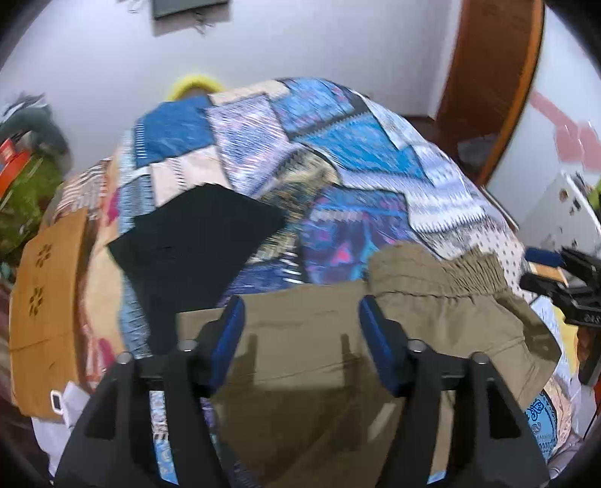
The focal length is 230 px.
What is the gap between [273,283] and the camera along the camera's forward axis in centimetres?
23.5

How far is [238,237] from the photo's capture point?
1.102ft

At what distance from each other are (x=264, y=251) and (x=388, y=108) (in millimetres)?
1988

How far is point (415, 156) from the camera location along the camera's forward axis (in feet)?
1.475

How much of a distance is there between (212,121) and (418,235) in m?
0.520

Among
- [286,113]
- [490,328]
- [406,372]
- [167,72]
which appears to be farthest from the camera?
[167,72]

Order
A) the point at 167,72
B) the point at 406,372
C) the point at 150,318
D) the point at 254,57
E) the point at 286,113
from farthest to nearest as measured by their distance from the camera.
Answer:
the point at 254,57
the point at 167,72
the point at 286,113
the point at 150,318
the point at 406,372

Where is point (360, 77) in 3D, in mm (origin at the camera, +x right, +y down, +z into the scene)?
(433, -1212, 1340)

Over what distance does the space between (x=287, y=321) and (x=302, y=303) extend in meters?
0.019

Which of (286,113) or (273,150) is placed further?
(286,113)

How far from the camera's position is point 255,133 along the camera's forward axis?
0.508 m

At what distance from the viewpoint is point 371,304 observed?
0.338ft

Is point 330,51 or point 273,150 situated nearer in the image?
point 273,150

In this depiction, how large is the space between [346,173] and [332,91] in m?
0.376

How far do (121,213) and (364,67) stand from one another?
1.734 m

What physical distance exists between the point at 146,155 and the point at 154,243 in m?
0.249

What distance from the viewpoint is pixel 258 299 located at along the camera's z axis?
0.661 feet

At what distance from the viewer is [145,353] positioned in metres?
0.224

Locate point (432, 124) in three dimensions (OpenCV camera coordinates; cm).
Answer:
(134.5, -121.6, 185.0)

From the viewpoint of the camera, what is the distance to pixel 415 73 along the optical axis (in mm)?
1424

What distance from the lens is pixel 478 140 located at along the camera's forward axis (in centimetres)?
125.6

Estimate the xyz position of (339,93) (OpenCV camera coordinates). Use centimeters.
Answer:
(10.5, -40.6, 52.6)
